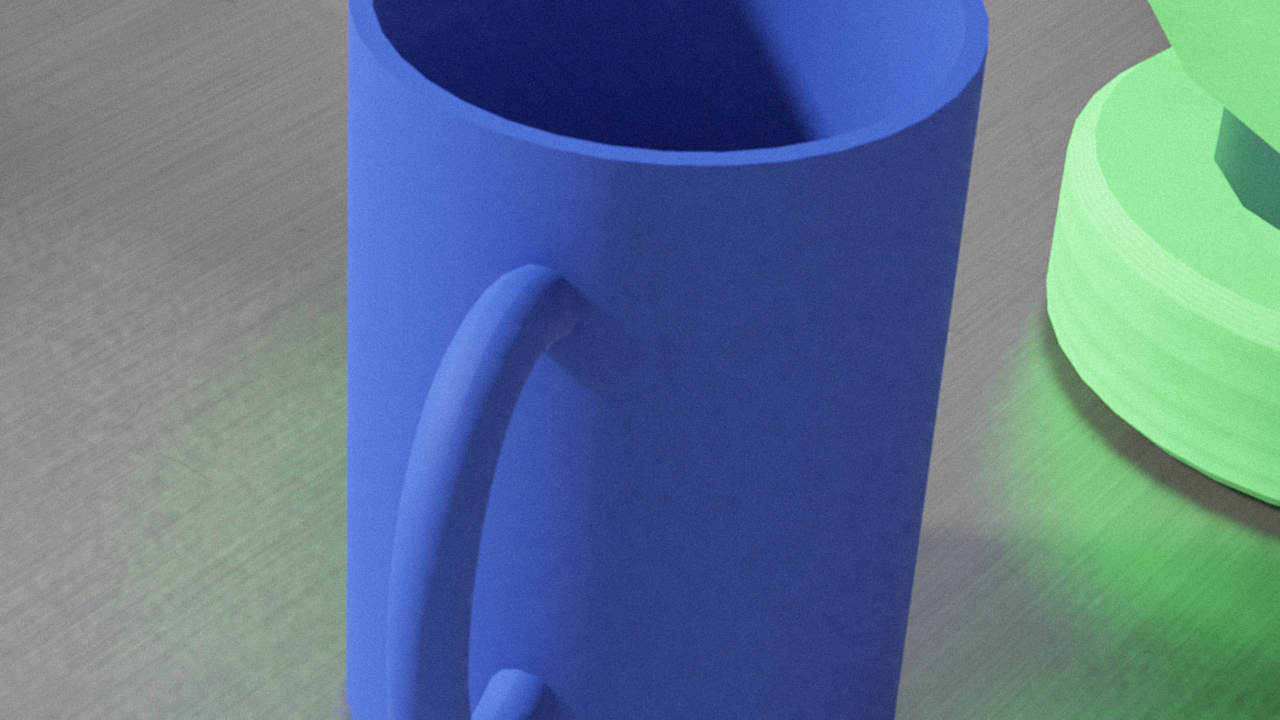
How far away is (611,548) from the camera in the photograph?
0.382m

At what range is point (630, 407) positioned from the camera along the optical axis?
1.212 ft

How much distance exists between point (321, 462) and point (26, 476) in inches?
1.83

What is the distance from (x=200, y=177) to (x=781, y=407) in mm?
210

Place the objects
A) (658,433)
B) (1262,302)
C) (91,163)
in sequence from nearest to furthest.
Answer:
(658,433) < (1262,302) < (91,163)

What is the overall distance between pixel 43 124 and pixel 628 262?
0.784 feet

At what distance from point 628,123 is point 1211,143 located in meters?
0.127

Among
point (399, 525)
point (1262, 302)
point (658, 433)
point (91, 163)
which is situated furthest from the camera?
point (91, 163)

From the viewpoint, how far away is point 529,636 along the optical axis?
0.393 meters

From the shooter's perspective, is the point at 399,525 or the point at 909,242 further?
the point at 909,242

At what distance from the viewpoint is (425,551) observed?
1.130 feet

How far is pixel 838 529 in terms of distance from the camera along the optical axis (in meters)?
0.391

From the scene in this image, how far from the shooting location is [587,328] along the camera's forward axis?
36.4 centimetres

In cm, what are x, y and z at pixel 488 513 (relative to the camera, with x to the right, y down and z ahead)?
(-1.9, 2.0, 38.5)

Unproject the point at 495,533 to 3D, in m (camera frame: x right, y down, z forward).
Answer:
(-0.018, 0.022, 0.386)

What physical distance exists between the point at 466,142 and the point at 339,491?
0.134 meters

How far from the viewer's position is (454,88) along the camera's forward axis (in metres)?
0.419

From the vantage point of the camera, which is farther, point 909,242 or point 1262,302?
point 1262,302

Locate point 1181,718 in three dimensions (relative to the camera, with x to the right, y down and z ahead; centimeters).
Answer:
(8.0, 5.3, 44.6)

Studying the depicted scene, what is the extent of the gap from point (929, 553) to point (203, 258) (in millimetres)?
143

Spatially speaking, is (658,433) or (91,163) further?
(91,163)

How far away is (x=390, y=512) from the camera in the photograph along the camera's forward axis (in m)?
0.400

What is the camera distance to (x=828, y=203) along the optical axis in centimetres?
35.8
